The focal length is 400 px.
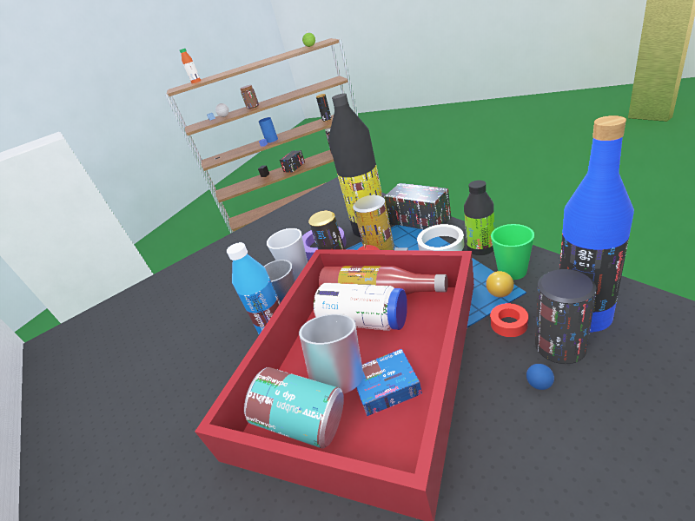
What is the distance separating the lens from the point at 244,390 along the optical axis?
0.587 m

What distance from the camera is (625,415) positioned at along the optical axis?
0.484 meters

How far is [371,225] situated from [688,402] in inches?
21.37

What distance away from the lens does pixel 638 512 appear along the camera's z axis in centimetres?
40.5

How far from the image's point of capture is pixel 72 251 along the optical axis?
1.517m

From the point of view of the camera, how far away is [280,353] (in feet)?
2.198

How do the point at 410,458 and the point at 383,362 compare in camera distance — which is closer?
the point at 410,458

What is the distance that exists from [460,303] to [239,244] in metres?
0.361

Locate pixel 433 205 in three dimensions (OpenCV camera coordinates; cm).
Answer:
(18.3, -11.7, 84.9)

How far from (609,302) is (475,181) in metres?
0.301

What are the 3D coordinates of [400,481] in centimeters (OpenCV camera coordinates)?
(5.4, 22.5, 40.8)

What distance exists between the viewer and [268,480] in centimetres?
52.4

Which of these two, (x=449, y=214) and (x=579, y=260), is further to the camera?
(x=449, y=214)

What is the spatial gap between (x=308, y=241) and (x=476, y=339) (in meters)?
0.480

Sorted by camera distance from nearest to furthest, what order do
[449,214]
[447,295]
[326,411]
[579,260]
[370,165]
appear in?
[326,411] < [579,260] < [447,295] < [370,165] < [449,214]

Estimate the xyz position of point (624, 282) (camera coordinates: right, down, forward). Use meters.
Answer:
(0.448, 0.036, 0.650)

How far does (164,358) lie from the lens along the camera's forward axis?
2.520 feet

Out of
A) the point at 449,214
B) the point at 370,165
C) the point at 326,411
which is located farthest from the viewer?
the point at 449,214

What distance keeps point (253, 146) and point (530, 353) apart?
1874 millimetres

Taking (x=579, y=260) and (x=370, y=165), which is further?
(x=370, y=165)

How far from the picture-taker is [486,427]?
512mm

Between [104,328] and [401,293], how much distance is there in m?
0.683

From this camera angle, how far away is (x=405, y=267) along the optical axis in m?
0.737
